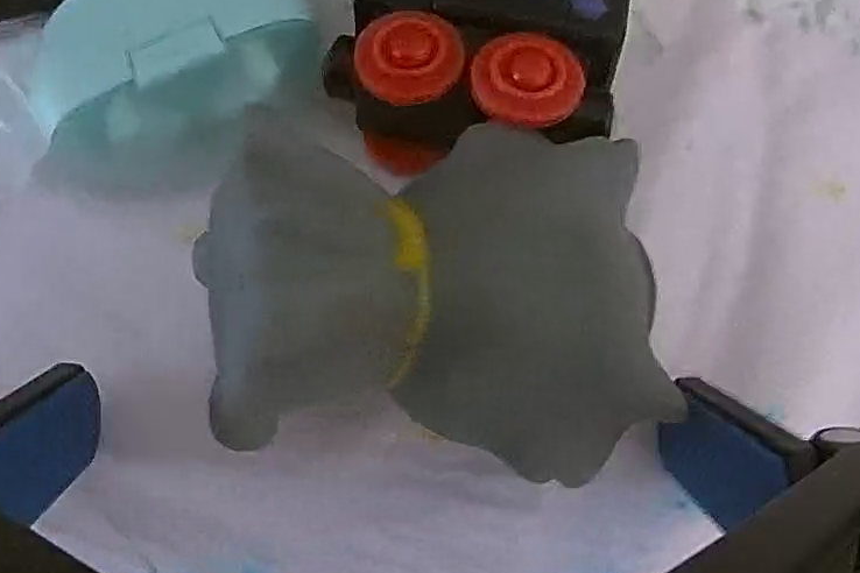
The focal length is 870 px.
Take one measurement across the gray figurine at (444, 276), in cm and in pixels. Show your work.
Actual size ~ 4.4 cm
Edge pixels: (428, 428), (459, 140)
Size in pixels = sqrt((459 - 428)**2 + (428 - 140)**2) = 290 px
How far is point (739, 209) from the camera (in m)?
0.168
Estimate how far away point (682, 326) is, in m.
0.156
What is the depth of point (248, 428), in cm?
11.5
